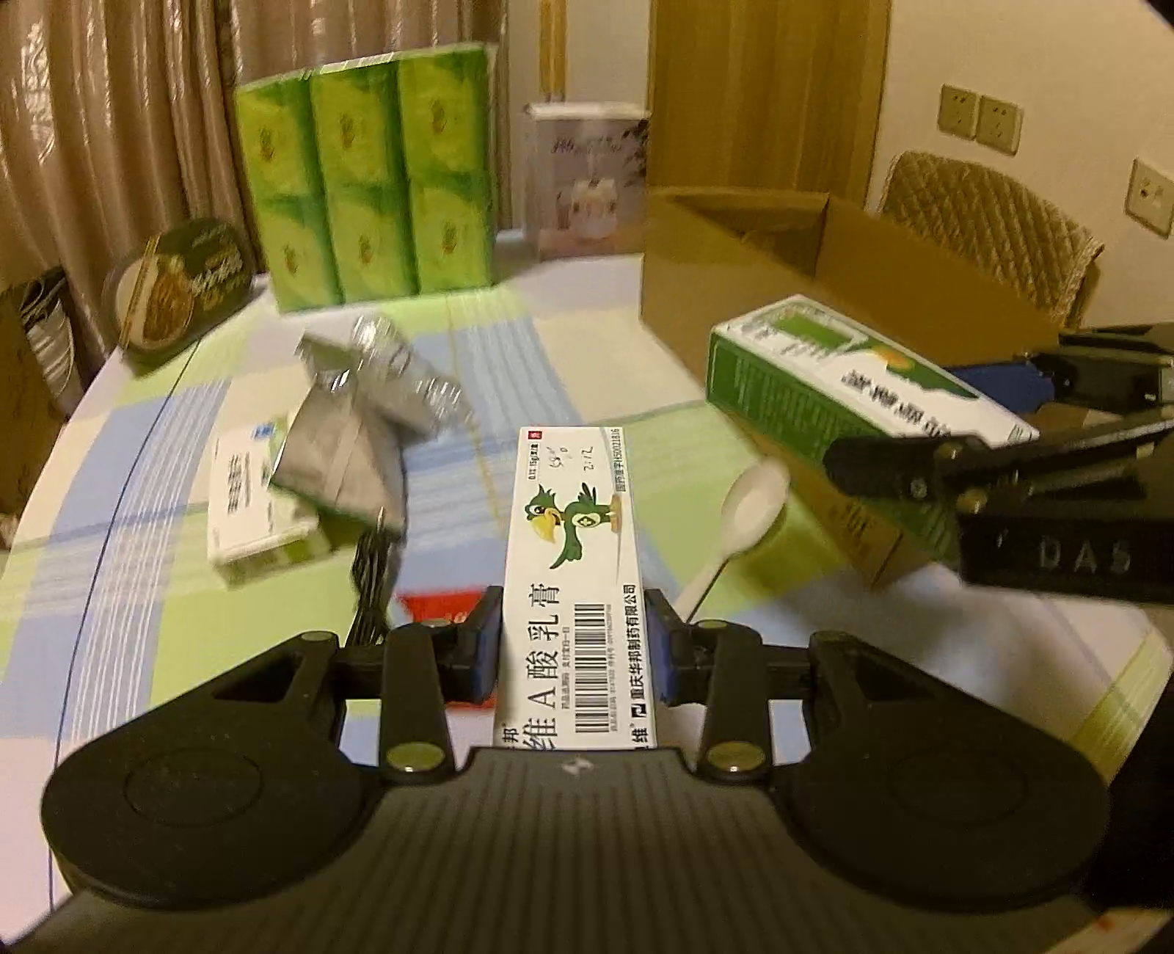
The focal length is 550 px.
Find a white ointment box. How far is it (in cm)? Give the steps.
Location: (577, 558)
Edge pixels: (504, 588), (643, 588)
Span in the image = 643 - 504 = 139 px
Physical span ≈ 3.7 cm
Distance from the camera = focal length × physical span / span in the image = 550 × 3.7 / 139 = 14.6 cm
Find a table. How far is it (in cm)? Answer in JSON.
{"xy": [111, 558], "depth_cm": 26.8}
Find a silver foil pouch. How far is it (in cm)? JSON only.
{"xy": [345, 456], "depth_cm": 29.5}
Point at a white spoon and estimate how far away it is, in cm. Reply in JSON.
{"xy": [742, 514], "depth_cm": 30.6}
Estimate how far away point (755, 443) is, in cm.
36.1
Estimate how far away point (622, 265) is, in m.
0.616
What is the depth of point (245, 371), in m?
0.439
